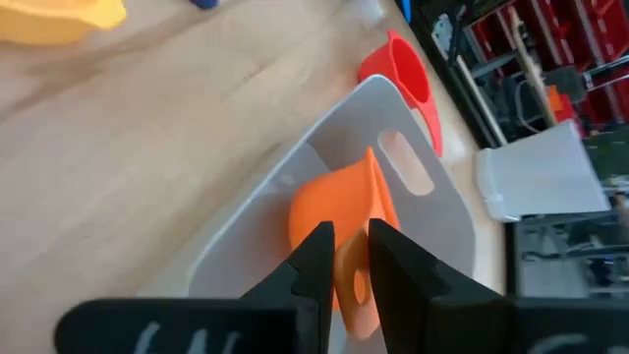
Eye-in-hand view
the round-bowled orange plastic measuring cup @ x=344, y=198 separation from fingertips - 34 millimeters
